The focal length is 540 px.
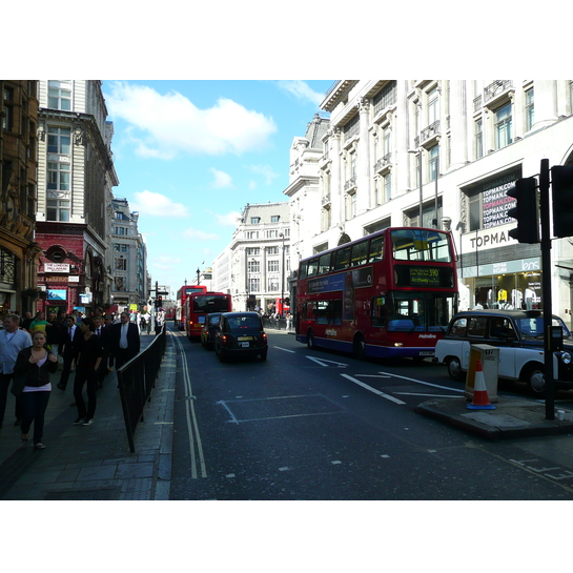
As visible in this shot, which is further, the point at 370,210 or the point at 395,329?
the point at 370,210

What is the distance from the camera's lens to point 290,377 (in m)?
13.7

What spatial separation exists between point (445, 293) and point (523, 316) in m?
5.84

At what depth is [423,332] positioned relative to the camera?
1640 cm

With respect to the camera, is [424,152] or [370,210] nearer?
[424,152]

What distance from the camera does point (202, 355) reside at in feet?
70.5

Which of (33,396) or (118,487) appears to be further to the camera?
(33,396)

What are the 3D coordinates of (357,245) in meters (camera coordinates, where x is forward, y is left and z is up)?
(18.87, -2.49, 1.42)

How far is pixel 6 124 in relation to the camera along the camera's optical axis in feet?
77.1

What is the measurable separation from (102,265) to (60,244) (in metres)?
11.4

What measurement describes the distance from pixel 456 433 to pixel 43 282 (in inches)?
1545

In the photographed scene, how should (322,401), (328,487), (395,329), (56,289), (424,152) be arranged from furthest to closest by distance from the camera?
1. (56,289)
2. (424,152)
3. (395,329)
4. (322,401)
5. (328,487)

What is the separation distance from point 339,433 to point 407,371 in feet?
26.5

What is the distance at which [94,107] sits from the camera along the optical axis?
49749mm

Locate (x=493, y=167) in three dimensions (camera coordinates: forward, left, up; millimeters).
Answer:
(27032, -10346, 5931)

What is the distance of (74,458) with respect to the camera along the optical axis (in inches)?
254

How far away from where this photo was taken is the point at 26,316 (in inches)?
557

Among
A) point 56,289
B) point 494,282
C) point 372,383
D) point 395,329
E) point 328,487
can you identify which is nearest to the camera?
point 328,487

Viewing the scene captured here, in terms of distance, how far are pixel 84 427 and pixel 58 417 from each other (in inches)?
47.2

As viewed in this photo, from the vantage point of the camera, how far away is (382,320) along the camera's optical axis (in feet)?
54.6

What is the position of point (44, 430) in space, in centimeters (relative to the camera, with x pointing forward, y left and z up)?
(823, 364, -217)

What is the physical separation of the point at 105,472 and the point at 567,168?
7.03 m

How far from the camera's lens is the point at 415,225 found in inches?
1389
